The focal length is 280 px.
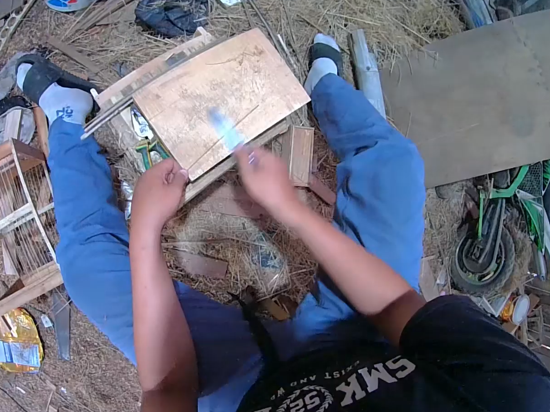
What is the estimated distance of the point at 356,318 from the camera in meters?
0.421

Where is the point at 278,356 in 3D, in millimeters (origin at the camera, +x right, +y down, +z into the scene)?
(7, 240, 402)

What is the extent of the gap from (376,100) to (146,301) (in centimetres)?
85.9

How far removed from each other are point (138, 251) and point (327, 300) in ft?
1.100

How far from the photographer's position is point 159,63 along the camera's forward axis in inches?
18.35

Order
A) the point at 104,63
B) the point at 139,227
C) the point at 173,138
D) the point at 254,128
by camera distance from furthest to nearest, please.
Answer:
the point at 104,63, the point at 254,128, the point at 173,138, the point at 139,227

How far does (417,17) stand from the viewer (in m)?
0.884

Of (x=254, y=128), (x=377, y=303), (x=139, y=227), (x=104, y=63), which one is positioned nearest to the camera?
(x=139, y=227)

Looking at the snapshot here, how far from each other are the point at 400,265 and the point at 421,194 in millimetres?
137

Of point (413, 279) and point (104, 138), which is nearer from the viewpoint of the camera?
point (413, 279)

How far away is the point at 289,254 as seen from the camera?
2.684 feet

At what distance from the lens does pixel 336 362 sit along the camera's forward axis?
0.355 metres

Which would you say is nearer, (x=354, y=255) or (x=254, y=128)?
(x=354, y=255)

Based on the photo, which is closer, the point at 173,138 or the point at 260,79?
the point at 173,138

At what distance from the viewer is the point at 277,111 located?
50.9cm

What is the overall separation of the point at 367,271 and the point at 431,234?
0.904m

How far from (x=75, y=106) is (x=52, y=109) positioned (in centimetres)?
6.3

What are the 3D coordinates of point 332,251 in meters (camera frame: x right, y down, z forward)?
(0.085, 0.067, 0.409)

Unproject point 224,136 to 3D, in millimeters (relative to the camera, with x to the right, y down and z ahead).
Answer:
(-88, -122, 475)

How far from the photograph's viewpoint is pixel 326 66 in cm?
75.4

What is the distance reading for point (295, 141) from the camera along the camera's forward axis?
76.8cm

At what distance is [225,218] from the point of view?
726 millimetres

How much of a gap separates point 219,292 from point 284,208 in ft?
1.411
